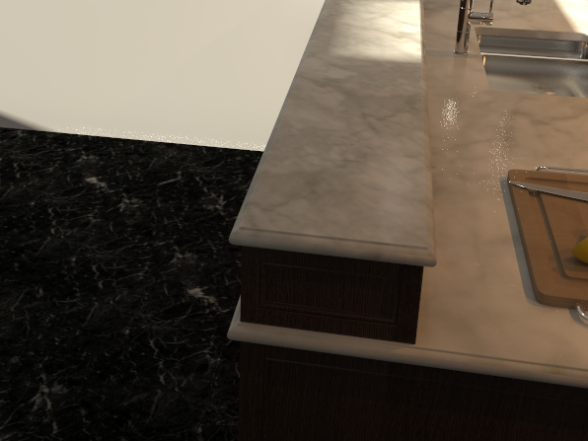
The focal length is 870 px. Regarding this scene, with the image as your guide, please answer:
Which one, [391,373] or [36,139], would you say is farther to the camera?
[36,139]

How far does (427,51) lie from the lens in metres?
3.00

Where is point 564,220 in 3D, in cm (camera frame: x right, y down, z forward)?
(55, 0, 187)

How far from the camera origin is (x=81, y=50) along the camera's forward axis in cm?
434

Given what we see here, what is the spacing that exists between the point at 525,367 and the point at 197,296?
1.92m

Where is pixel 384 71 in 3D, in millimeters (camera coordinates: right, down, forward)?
(227, -373, 2187)

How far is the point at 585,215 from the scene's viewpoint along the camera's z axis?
6.21 ft

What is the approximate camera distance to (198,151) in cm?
443

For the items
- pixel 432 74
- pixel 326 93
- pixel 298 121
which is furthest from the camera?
pixel 432 74

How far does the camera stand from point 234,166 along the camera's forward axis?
14.1 feet

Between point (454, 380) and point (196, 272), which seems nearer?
point (454, 380)

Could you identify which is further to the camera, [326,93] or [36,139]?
[36,139]

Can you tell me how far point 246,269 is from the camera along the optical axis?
4.81 ft

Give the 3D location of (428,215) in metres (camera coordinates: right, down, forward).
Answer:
(0.22, -0.01, 1.50)

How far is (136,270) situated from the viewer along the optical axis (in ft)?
11.1

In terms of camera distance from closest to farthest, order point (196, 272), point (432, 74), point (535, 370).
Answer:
point (535, 370)
point (432, 74)
point (196, 272)

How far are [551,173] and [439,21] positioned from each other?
1459mm

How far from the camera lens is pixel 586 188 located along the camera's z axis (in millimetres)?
2033

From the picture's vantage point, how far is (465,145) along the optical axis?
2262mm

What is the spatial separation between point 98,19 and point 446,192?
9.09 feet

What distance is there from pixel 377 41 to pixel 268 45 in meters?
1.85

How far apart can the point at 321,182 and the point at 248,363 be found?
34 cm

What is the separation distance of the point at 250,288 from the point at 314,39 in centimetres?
113
